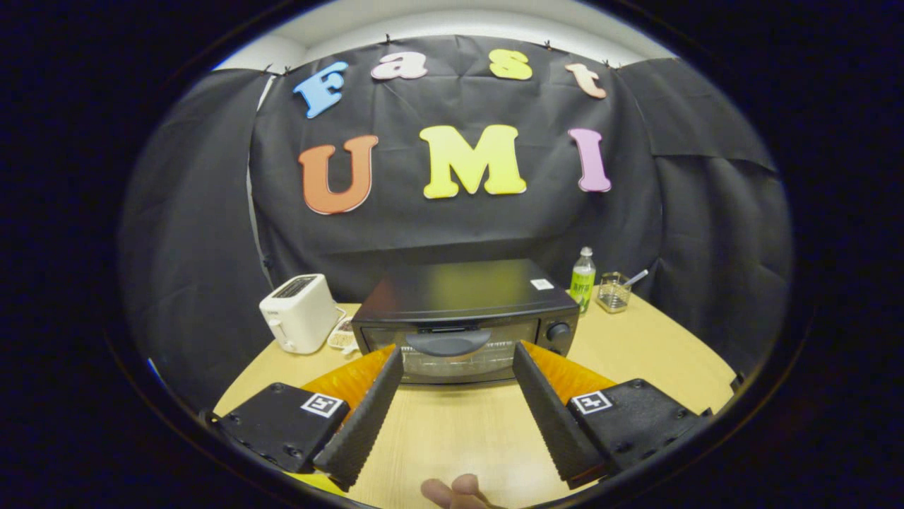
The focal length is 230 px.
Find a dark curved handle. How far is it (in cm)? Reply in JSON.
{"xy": [448, 342], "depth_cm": 26.6}
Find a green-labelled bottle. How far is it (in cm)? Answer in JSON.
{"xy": [583, 280], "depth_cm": 50.8}
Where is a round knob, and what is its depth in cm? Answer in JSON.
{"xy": [558, 331], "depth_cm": 28.3}
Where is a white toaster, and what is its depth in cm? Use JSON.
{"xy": [299, 312], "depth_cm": 39.9}
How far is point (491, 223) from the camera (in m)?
0.725
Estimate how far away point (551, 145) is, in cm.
68.6
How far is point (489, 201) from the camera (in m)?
0.713
